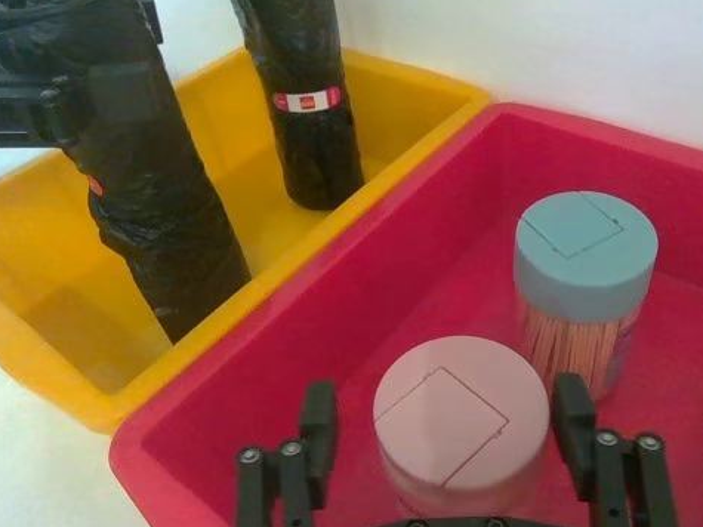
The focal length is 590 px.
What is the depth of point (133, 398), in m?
0.191
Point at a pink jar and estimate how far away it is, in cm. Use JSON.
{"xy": [462, 425], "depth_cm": 15.5}
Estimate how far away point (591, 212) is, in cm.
20.9
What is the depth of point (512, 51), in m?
0.291
